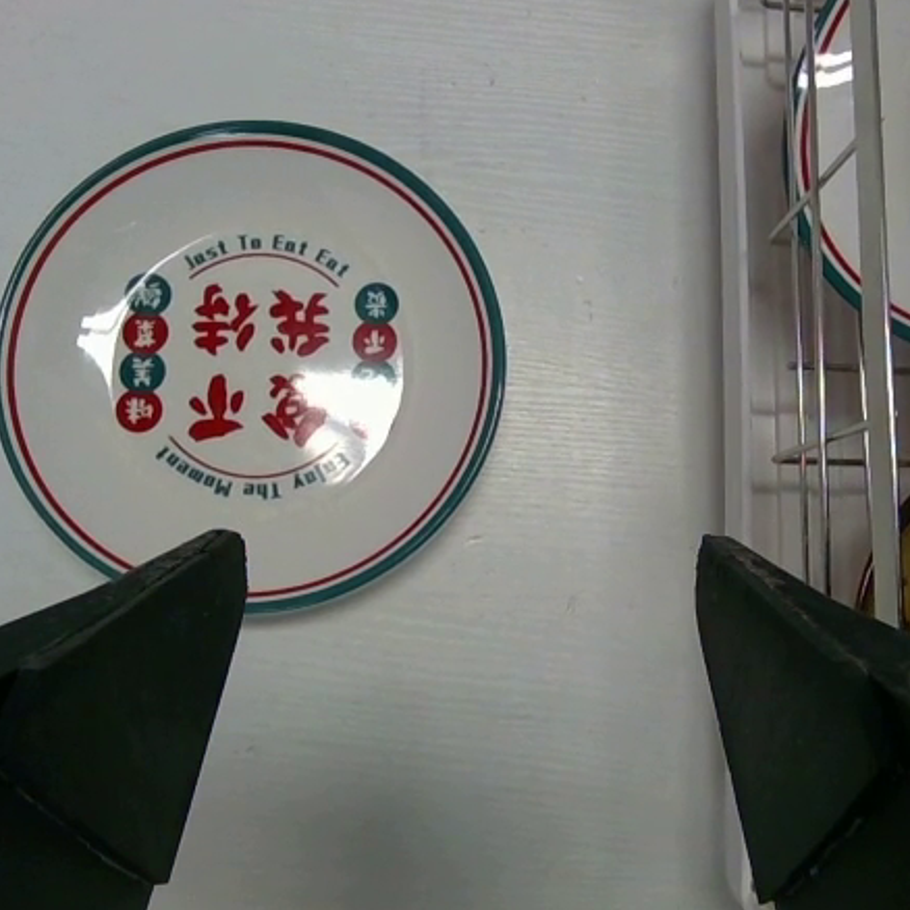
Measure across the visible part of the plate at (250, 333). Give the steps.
True size ≈ 20.2 cm
Opposite edges: (4, 299), (494, 422)
Apparent size = sqrt((494 - 4)^2 + (422 - 299)^2) = 505 px
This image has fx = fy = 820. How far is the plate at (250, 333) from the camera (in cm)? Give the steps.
Depth = focal length * true size / apparent size = 820 * 20.2 / 505 = 32.8 cm
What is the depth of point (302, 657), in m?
0.333
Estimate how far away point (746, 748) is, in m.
0.118
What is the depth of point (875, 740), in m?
0.077
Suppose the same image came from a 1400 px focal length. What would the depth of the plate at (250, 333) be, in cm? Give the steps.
Depth = focal length * true size / apparent size = 1400 * 20.2 / 505 = 56.0 cm
